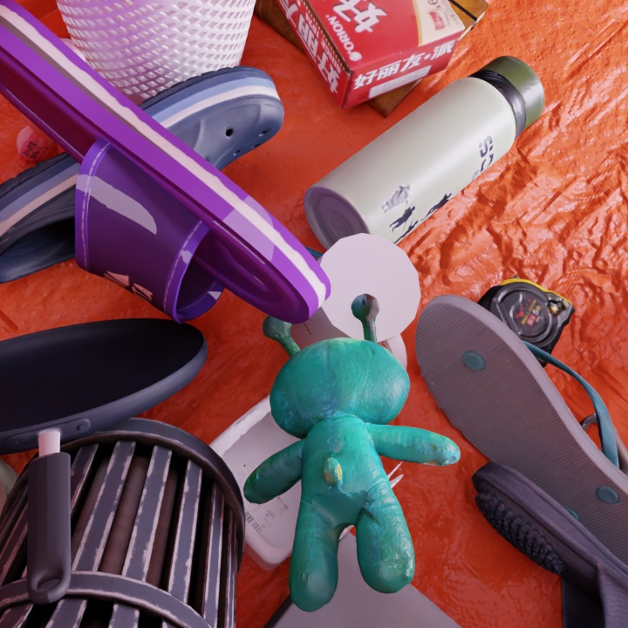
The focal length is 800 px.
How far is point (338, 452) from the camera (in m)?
0.42
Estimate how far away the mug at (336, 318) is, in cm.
57.6
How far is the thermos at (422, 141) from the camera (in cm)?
65.5
